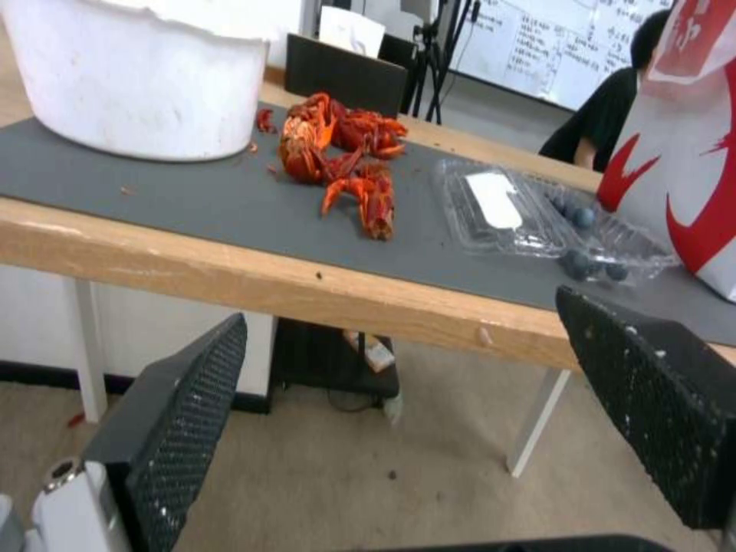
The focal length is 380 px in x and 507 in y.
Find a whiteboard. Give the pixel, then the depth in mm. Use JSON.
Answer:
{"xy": [548, 42], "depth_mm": 2618}

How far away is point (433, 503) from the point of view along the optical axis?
1082mm

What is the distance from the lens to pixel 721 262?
42.1 cm

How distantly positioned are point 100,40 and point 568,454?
1584mm

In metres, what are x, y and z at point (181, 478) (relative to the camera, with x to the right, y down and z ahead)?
(-0.040, 0.032, 0.080)

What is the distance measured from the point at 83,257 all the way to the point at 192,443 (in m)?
0.194

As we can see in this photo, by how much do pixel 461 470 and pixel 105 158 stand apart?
45.79 inches

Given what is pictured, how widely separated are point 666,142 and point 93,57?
2.168 feet

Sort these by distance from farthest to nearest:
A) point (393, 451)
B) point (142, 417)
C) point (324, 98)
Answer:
1. point (393, 451)
2. point (324, 98)
3. point (142, 417)

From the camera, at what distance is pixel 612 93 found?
1.787 m

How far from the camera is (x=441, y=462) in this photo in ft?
3.942

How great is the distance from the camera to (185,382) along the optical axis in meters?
0.085

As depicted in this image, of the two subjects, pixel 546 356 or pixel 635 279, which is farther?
pixel 635 279

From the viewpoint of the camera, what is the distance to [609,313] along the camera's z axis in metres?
0.094

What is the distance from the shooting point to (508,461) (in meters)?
1.257

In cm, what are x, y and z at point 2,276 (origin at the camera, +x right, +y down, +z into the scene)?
(-94.9, -0.5, 95.8)

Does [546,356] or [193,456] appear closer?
[193,456]

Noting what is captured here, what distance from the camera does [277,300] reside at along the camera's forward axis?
9.47 inches
